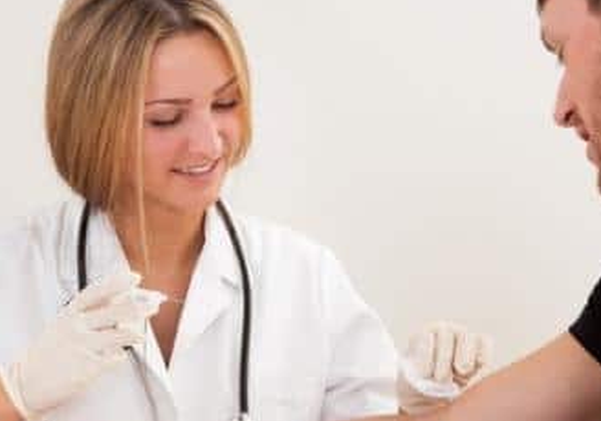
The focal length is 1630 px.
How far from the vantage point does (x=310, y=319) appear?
7.35 ft

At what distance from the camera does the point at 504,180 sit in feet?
8.56

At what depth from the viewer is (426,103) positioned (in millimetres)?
2620

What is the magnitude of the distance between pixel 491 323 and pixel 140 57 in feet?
2.64

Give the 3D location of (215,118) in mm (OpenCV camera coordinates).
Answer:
(-114, -124, 2178)

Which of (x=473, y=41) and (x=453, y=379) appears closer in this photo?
(x=453, y=379)

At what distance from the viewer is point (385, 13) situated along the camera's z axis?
2626 millimetres

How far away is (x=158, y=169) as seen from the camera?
2148 millimetres

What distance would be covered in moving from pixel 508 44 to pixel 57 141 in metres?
0.79

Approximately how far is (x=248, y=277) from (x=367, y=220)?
1.54 feet

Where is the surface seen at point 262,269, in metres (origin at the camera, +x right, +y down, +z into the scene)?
(-0.05, 0.08, 2.25)

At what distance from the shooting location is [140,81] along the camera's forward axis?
2138mm

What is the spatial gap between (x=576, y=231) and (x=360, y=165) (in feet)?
1.19

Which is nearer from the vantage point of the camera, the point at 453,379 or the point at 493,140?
the point at 453,379

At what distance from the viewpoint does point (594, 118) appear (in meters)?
1.37

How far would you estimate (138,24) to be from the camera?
215cm

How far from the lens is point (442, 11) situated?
2.62 meters

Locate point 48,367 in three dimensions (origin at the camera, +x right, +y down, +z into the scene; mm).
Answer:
(-300, 187, 1944)

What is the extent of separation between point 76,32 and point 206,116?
0.72 feet

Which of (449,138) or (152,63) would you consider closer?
(152,63)

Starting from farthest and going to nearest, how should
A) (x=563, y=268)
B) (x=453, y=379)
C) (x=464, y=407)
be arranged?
(x=563, y=268)
(x=453, y=379)
(x=464, y=407)

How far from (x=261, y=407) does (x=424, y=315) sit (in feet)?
1.74

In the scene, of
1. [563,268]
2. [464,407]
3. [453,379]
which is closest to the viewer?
[464,407]
